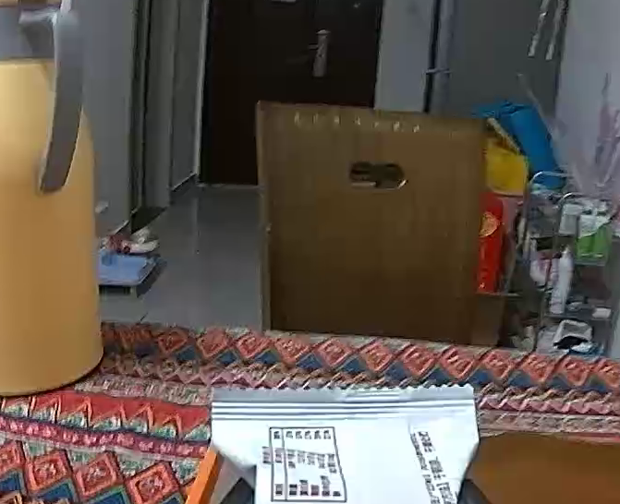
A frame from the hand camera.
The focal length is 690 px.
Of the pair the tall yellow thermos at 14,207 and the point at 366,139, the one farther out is the point at 366,139.
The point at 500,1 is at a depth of 278.4 centimeters.
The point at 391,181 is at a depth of 114.1 centimeters.
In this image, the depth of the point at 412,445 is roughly 13.3 centimeters.
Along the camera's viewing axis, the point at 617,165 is 210.2 centimeters out.
